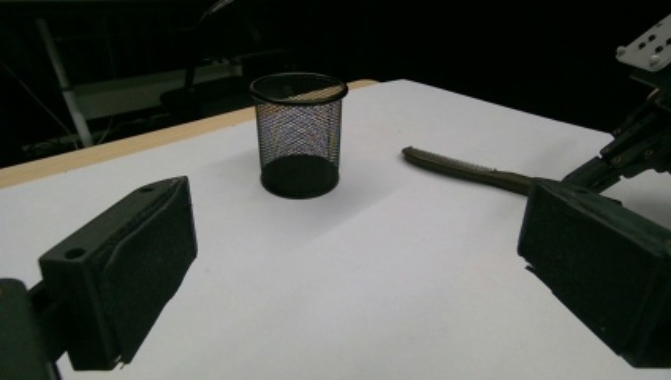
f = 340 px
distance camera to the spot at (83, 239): 6.1 centimetres
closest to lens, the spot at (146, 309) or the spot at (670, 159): The spot at (146, 309)
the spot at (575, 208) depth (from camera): 7.8 centimetres
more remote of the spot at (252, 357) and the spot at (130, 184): The spot at (130, 184)
